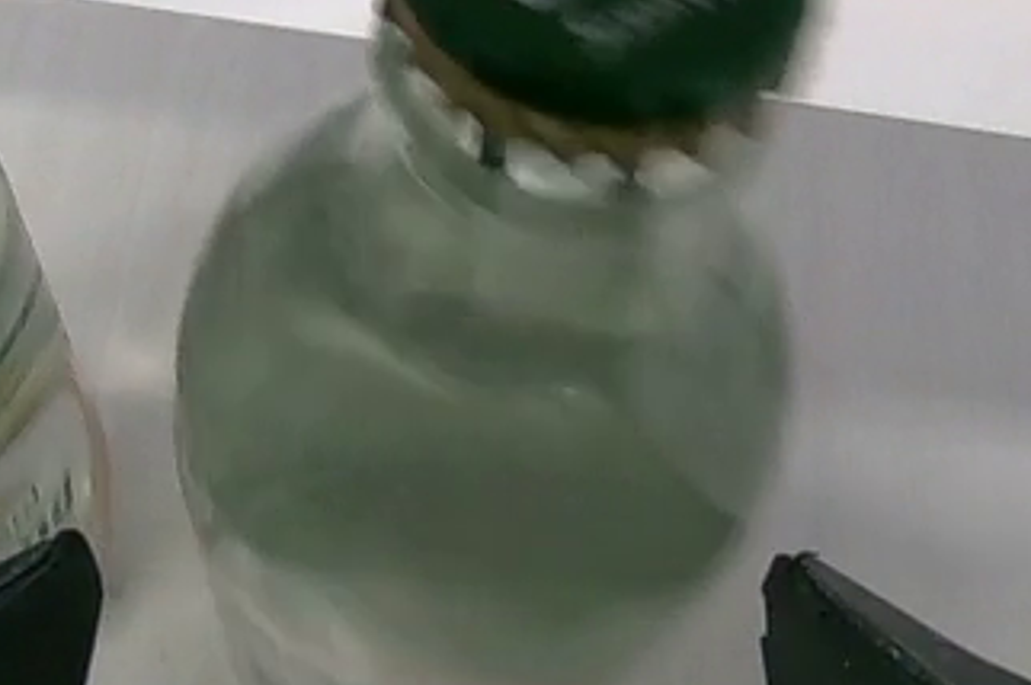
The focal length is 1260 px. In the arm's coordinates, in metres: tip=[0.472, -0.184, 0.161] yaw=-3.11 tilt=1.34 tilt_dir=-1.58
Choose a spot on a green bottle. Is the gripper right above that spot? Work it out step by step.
Green bottle: pixel (485, 324)
Where the gripper would land: (425, 576)
Offset right in the image ≈ -0.001 m
Offset up in the image ≈ 0.003 m
Image right, in the arm's axes = (cos(yaw), sin(yaw)) = (cos(-3.11), sin(-3.11)) = (-1.000, -0.032)
Image up, in the arm's axes = (-sin(yaw), cos(yaw)) = (0.032, -1.000)
Move = offset right · image right + offset up · image up = -0.001 · (-1.000, -0.032) + 0.003 · (0.032, -1.000) = (0.001, -0.003) m
New position = tip + move = (0.472, -0.184) + (0.001, -0.003) = (0.473, -0.187) m
Length of the move = √(0.001² + (-0.003)²) = 0.003 m
Lined up (within 0.02 m)? 0.003 < 0.02, so yes
